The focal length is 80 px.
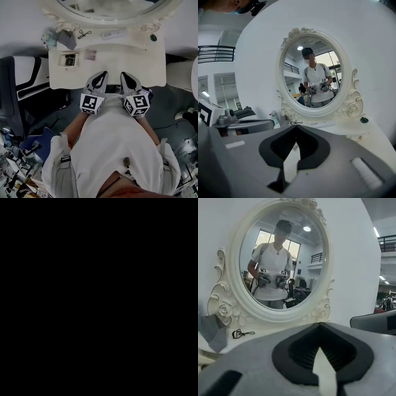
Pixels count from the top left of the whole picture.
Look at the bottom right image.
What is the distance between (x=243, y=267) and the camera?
336mm

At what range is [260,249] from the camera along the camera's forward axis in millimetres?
345

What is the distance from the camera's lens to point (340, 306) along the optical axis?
59.5 centimetres

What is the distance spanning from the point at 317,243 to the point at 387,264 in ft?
11.213

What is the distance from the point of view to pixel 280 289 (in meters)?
0.440

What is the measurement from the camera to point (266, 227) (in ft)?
1.046

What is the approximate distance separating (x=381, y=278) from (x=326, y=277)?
537.1 cm

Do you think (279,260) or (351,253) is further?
(351,253)

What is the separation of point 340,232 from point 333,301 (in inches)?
20.26

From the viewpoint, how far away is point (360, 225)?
0.531m

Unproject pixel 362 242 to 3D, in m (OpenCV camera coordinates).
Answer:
(0.674, -0.576, 0.586)

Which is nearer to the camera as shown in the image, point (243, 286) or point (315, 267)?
point (243, 286)

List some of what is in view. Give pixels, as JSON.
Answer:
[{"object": "oval mirror", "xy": [283, 259]}, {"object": "curler", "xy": [243, 334]}]

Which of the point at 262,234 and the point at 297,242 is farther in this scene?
the point at 297,242

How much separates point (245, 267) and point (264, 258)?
0.094 metres

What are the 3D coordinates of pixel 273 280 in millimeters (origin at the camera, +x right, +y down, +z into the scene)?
(-117, -78, 413)

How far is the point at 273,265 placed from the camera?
15.48 inches

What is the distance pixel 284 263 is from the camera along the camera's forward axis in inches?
16.23
